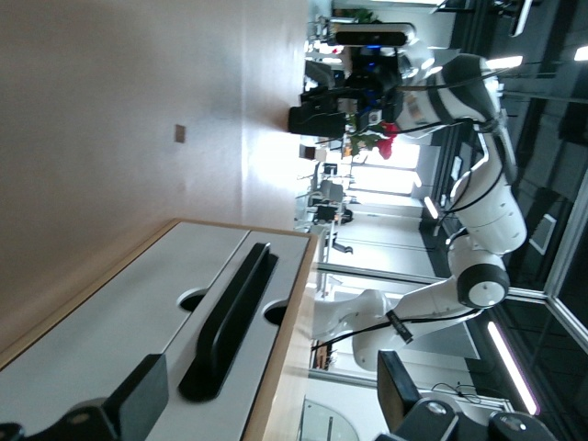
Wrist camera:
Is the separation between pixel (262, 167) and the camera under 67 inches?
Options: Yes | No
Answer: Yes
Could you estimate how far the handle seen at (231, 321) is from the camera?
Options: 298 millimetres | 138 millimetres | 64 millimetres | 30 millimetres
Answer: 298 millimetres
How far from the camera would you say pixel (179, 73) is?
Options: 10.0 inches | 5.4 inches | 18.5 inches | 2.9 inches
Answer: 18.5 inches
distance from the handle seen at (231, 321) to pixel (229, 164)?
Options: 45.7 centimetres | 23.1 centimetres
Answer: 45.7 centimetres
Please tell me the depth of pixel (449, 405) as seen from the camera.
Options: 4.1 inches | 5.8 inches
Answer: 4.1 inches
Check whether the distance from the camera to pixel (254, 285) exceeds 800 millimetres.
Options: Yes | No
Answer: No
